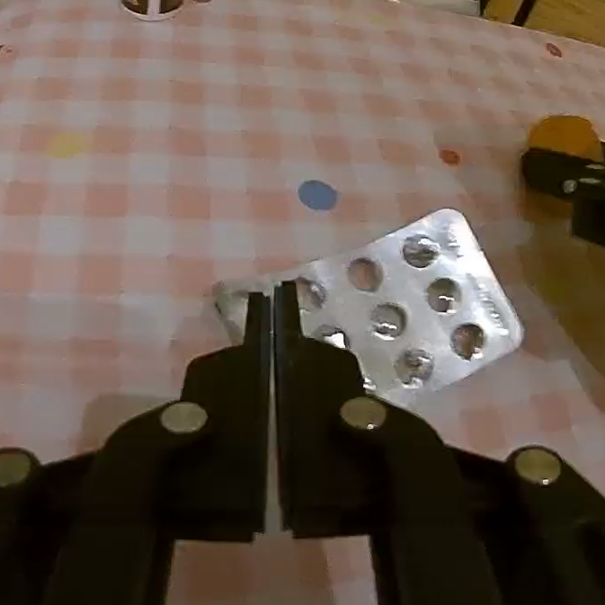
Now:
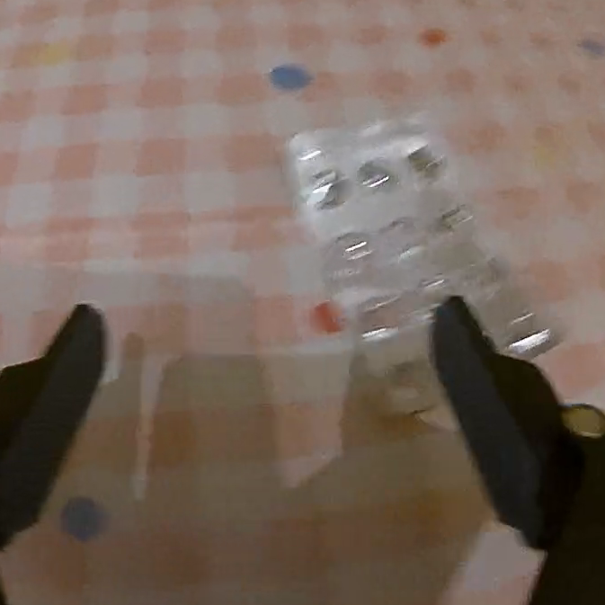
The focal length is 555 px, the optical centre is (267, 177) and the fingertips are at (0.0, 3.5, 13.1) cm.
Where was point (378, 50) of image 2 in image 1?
[401, 170]
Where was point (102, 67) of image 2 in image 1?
[122, 165]
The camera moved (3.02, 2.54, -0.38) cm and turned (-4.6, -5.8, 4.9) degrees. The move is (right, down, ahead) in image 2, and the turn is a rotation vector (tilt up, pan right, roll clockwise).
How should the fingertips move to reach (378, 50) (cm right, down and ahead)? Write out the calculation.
Match in image 1: (401, 170)
Lens distortion: small
Corrected for the turn = (401, 170) rotated by (4.6, 5.8, -4.9) degrees = (460, 110)
Shift in x = 460 - 378 = 82 px
Pixels from centre = 460 - 267 = 193 px
Depth = (focal length * move right - pixels from centre * move ahead) / shift = (555 * 3.02 - 193 * (-0.38)) / 82 = (1676.1 - (-73.34)) / 82 = 1749.44 / 82 = 21.3 cm
Right of the camera ≈ 4.4 cm
Down from the camera ≈ -5.0 cm
From the fingertips = (right, down, depth) - fingertips = (4.4, -5.0, 21.3) - (0.0, 3.5, 13.1) = (4.4, -8.5, 8.2) cm
Between the fingers? no
